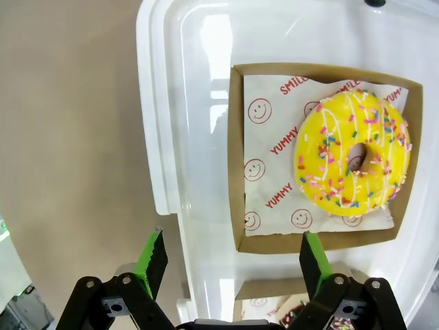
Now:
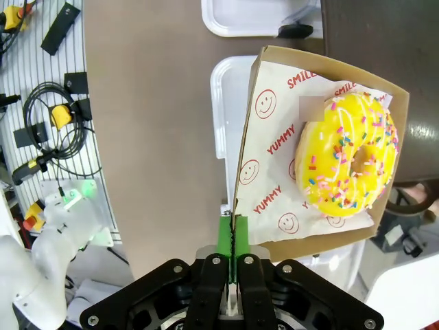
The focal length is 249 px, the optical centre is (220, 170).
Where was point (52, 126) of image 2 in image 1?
out of view
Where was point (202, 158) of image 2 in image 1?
[135, 207]
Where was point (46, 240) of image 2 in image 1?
out of view
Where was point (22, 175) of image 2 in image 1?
out of view
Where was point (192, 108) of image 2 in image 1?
[109, 97]
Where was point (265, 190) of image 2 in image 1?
moved
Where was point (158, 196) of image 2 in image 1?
[75, 263]
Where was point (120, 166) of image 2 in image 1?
[16, 206]
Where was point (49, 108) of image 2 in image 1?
out of view
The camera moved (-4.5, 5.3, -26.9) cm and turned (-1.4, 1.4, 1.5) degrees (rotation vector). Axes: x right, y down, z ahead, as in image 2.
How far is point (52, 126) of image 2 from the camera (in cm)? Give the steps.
Match in image 1: out of view, so can't triangulate
Estimated depth ≈ 60.0 cm
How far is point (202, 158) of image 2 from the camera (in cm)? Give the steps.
Match in image 1: (135, 207)
Lens distortion: small
Without the rotation = (135, 207) rotated by (1.4, -1.4, -1.5) degrees = (129, 203)
Shift in x = 129 − 202 = -73 px
Pixels from centre = 129 − 220 = -91 px
Depth = (focal length × move right − pixels from centre × move ahead) / shift = (249 × (-4.5) − (-91) × (-26.9)) / (-73) = (-1120.5 − 2447.9) / (-73) = -3568.4 / (-73) = 48.9 cm
